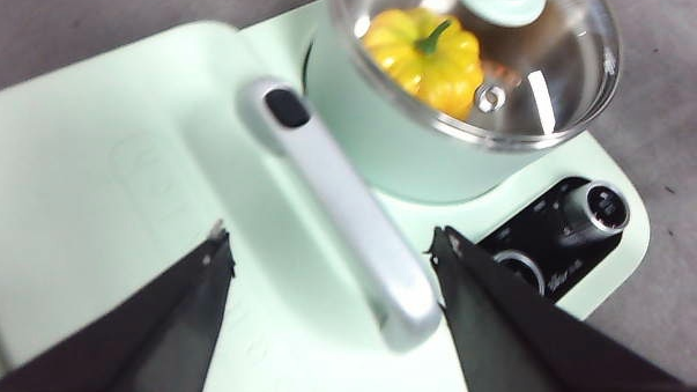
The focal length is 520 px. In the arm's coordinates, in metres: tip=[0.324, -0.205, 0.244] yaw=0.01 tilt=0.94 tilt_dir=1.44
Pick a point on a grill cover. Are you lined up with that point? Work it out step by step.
Grill cover: at (97, 190)
Spot straight below the gripper: (282, 344)
Error right in the image: about -0.089 m
Error up in the image: about 0.063 m
Image right, in the arm's axes = (cos(yaw), sin(yaw)) = (cos(0.01), sin(0.01)) = (1.000, 0.010)
Image up, in the arm's axes = (-sin(yaw), cos(yaw)) = (-0.010, 1.000)
Move = error right * image right + error up * image up = -0.089 * (1.000, 0.010) + 0.063 * (-0.010, 1.000) = (-0.090, 0.062) m
Goal = tip + move = (0.324, -0.205) + (-0.090, 0.062) = (0.234, -0.143) m
Length of the move = sqrt((-0.090)^2 + 0.062^2) = 0.109 m
Lined up (within 0.02 m)? 0.109 >= 0.02, so no
